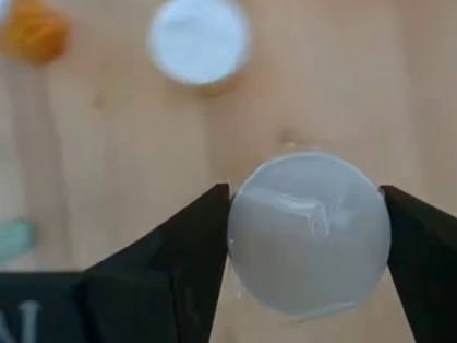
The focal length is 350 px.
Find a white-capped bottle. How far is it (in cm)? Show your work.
Location: (309, 233)
Endpoints: (309, 152), (309, 317)
Apparent span = 317 - 152 = 165 px
Actual span ≈ 4.3 cm
Depth = focal length · actual span / apparent span = 350 · 4.3 / 165 = 9.1 cm
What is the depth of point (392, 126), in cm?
24.0
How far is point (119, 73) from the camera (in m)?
0.224
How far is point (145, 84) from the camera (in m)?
0.226
